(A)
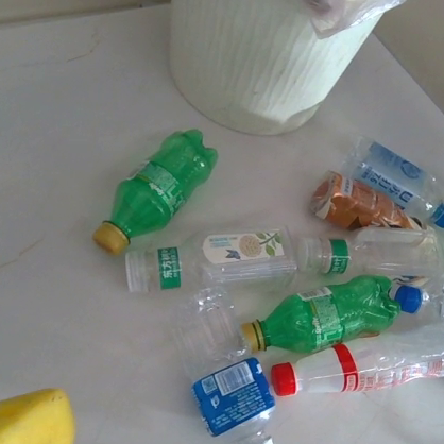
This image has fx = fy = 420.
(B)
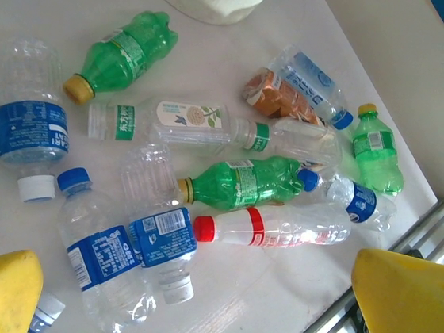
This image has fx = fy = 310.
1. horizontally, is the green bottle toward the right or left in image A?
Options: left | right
left
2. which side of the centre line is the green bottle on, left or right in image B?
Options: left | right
left
